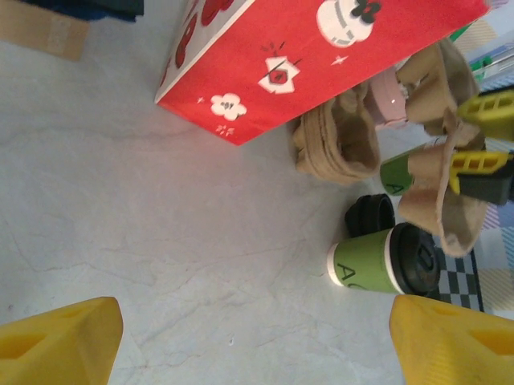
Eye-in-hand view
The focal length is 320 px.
[request] If the hand sits mid-frame, which side of it, left or right, has less room to spare because of the cup?
[reply] right
[request] To move the cup toward the middle of the image, do I slide it left or right?
[reply] left
[request] If the camera image were accidentally flipped horizontally twice, which side of the gripper would the black lid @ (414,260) be on, right or left?
[reply] right
[request] Drag the black lid horizontally toward the nearest side edge of the frame. Which of its sides is at the front, right or left?
[reply] right
